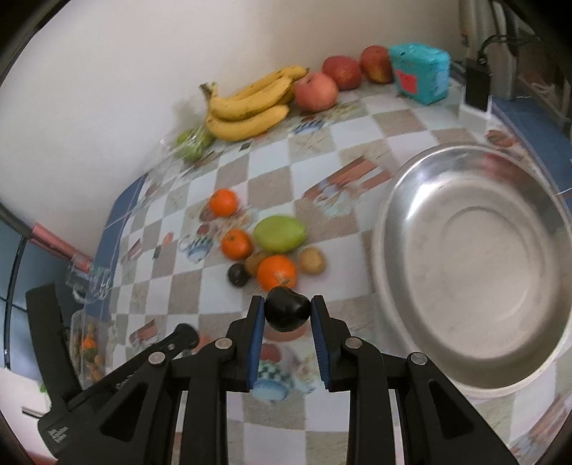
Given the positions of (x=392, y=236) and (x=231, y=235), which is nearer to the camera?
(x=392, y=236)

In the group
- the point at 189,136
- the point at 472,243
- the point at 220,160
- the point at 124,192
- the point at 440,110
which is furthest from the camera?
the point at 124,192

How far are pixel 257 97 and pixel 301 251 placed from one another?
10.93 inches

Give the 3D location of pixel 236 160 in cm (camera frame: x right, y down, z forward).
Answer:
(-8.2, -14.4, 34.5)

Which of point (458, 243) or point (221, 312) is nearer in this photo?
point (458, 243)

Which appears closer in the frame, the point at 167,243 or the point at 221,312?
the point at 221,312

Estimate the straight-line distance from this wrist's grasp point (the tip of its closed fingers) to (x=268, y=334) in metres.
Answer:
0.09

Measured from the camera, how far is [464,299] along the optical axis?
5.41 inches

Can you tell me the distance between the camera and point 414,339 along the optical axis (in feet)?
0.41

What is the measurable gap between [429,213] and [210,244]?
27.1 cm

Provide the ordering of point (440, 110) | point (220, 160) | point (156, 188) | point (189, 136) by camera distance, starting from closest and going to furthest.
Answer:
point (440, 110), point (220, 160), point (189, 136), point (156, 188)

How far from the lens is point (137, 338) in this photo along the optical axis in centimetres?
28.4

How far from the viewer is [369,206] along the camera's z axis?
0.21 meters

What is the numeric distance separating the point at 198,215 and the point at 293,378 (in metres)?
0.27

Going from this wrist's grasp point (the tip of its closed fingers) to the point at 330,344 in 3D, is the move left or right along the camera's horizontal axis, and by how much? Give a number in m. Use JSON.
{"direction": "right", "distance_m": 0.017}

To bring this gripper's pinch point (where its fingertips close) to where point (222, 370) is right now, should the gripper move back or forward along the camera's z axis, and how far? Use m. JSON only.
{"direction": "back", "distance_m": 0.061}

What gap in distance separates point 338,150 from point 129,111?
0.56 metres

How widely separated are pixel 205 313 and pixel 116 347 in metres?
0.27

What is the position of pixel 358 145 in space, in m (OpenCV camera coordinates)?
(0.095, -0.129, 0.251)

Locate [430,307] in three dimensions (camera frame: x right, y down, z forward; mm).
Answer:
(122, 51, 150)

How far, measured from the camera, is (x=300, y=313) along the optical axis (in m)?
0.11

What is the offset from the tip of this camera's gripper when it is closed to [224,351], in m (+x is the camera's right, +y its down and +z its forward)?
(-0.024, 0.003, -0.056)

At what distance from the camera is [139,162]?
54.6cm

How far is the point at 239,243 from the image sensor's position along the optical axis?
0.767 feet

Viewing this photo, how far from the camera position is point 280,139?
31.9 cm

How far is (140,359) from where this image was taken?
96 mm

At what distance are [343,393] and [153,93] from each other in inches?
25.99
